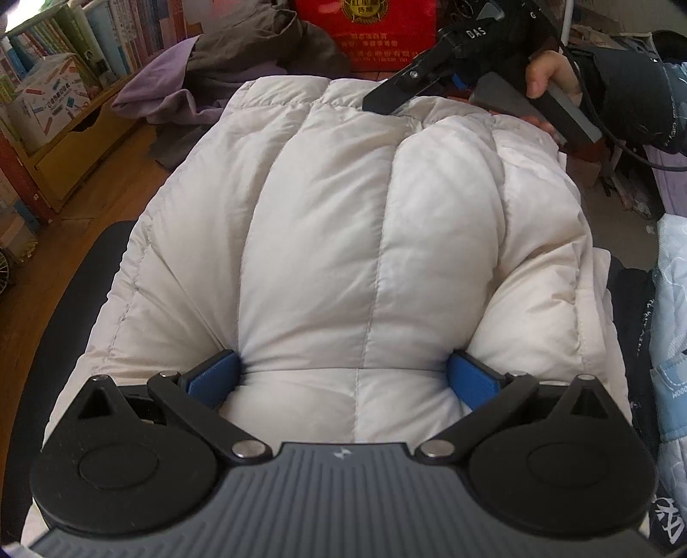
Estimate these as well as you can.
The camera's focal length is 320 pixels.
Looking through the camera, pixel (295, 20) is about 0.291 m away.
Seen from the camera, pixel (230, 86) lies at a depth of 0.296 m.
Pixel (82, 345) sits 0.184 m from the camera.
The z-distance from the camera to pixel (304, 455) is 0.060 m.
